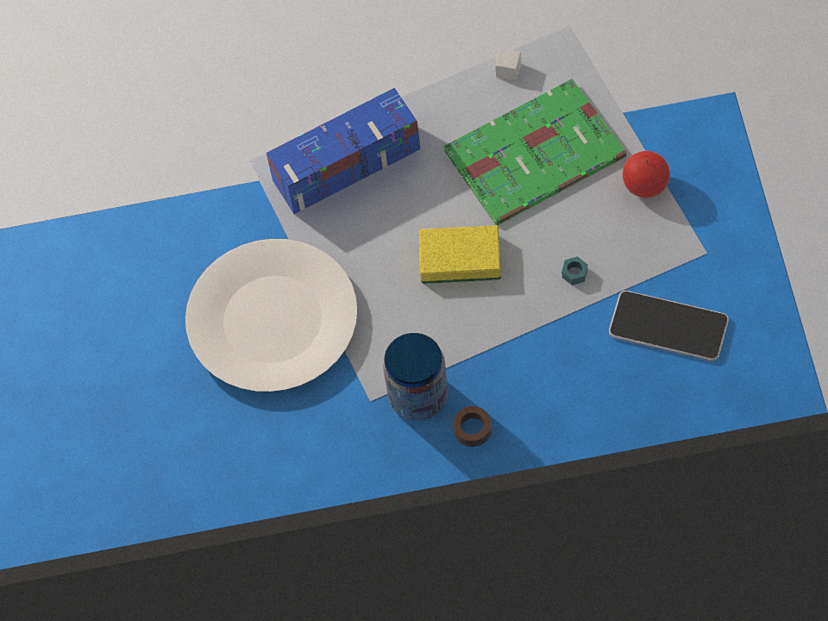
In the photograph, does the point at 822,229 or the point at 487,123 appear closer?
the point at 487,123

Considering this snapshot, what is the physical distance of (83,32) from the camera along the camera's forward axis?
464.8cm

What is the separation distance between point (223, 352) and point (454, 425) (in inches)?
13.24

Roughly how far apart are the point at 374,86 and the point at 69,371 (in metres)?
1.448

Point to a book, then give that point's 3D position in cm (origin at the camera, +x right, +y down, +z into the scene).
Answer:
[534,152], at (16.9, -22.2, 334.5)

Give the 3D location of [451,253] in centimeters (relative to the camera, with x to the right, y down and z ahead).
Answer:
(5.1, -7.8, 325.7)

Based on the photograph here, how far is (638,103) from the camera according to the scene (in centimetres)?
448.4

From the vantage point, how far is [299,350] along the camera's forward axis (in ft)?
10.598

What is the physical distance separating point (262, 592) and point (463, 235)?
0.664 meters

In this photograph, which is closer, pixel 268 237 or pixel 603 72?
pixel 268 237

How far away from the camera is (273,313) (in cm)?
326.0

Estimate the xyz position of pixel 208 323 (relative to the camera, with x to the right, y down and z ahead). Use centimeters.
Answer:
(-28.1, 1.7, 325.2)

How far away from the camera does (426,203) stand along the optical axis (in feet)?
10.927

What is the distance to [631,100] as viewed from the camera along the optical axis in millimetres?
4488

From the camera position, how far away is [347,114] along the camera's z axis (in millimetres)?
3318

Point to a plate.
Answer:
(271, 315)

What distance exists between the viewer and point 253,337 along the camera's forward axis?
324.4 cm

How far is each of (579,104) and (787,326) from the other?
1.469 ft
